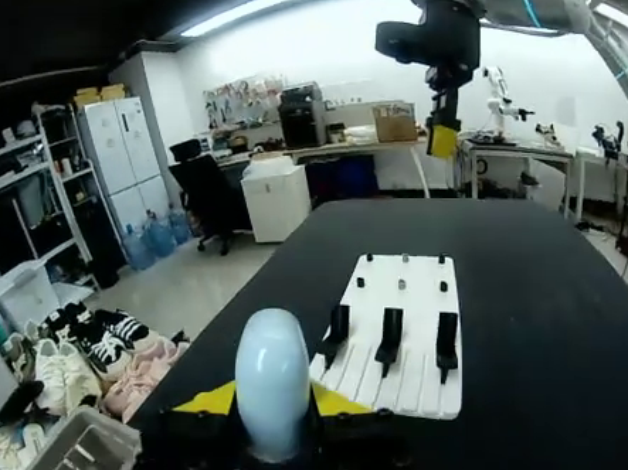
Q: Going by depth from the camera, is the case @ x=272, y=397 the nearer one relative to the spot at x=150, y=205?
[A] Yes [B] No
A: A
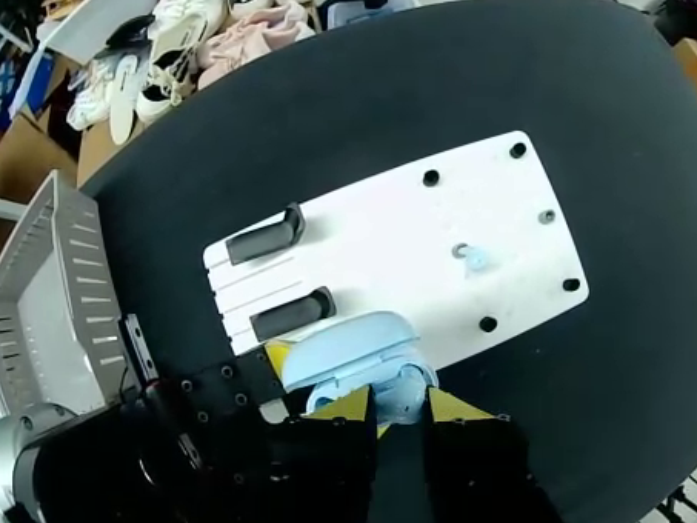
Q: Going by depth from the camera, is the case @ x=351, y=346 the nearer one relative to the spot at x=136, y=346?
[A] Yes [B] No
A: A
